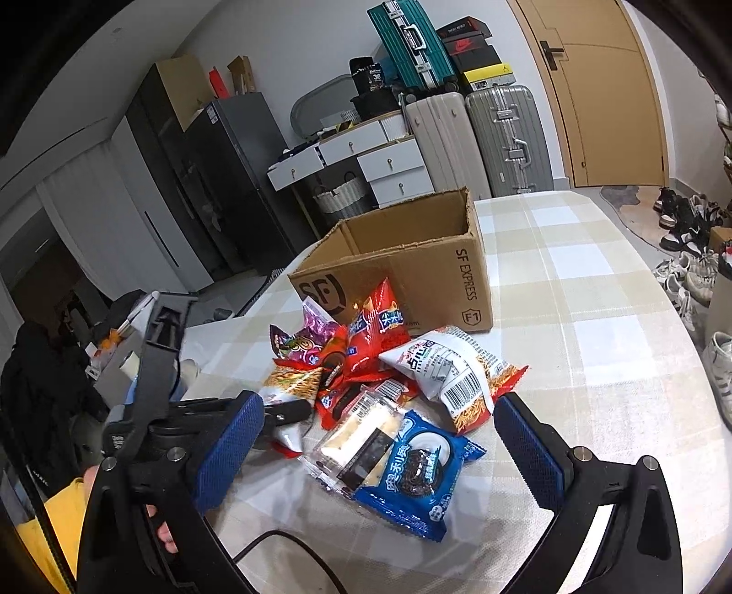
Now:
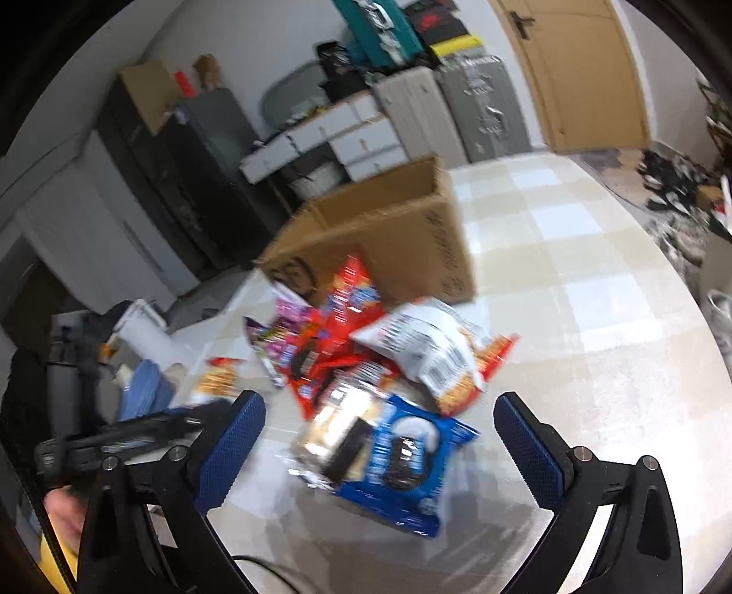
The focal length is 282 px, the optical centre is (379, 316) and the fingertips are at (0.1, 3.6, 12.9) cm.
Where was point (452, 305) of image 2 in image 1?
[472, 335]
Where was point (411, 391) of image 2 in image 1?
[427, 409]
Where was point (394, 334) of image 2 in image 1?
[418, 357]
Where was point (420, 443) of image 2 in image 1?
[433, 455]
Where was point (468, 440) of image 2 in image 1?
[477, 457]
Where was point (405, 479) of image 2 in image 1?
[418, 487]
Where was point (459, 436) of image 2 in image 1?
[469, 452]
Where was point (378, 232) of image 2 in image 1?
[407, 260]
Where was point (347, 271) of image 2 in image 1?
[377, 294]
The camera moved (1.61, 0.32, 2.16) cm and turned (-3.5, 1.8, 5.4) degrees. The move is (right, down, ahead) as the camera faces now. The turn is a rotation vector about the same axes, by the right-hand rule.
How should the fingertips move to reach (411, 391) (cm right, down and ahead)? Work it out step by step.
In image 1: (427, 409)
Lens distortion: too large to triangulate
Depth by eye ≈ 22.2 cm
Right of the camera ≈ 2.6 cm
Down from the camera ≈ 6.1 cm
From the fingertips = (right, down, depth) - fingertips = (2.6, 6.1, 22.2) - (0.1, 3.6, 12.9) = (2.5, 2.5, 9.3) cm
If I closed now, would that point be between the fingertips? no
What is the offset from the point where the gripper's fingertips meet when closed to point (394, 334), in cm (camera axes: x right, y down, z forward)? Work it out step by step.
In image 1: (418, 357)
Lens distortion: small
Corrected for the turn = (418, 357) rotated by (3.5, -1.8, -5.4) degrees = (412, 336)
Disparity in x = 412 - 394 = 18 px
Pixels from centre = 412 - 379 = 33 px
Depth = (focal length · move right - pixels from centre · move ahead) / disparity = (282 · 1.61 - 33 · 2.16) / 18 = (454.02 - 71.28) / 18 = 382.74 / 18 = 21.3 cm
Right of the camera = (x - centre x) · depth / focal length = (394 - 379) · 21.3 / 282 = 1.1 cm
Down from the camera = (y - centre y) · depth / focal length = (334 - 316) · 21.3 / 282 = 1.4 cm
From the fingertips = (right, down, depth) - fingertips = (1.1, 1.4, 21.3) - (0.1, 3.6, 12.9) = (1.0, -2.2, 8.4) cm
If I closed now, would that point be between the fingertips? no
